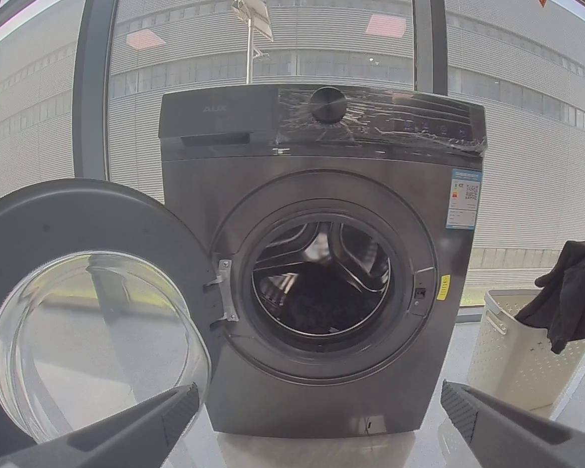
Prompt: Given the machine located at (325, 264) and the spot at (414, 324), return the one closer to the camera.
Response: spot at (414, 324)

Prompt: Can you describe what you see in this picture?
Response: A dark grey front-loading washing machine stands with its round door open in front of large windows, with a light-coloured basket holding dark fabric to its right.

Prompt: Distance between the machine located at (325, 264) and the spot at (398, 154) please
(in cm)
Response: 34.2

Prompt: What's the camera's distance to the spot at (398, 154)? (in cm)
Response: 41.2

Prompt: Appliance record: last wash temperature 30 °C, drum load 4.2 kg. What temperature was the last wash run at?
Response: 30 °C

Prompt: So is the spot at (231, 275) further from the camera than 70 cm, would you say?
Response: no

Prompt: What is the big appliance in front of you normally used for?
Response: Washing clothes

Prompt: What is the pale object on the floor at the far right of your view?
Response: A laundry basket

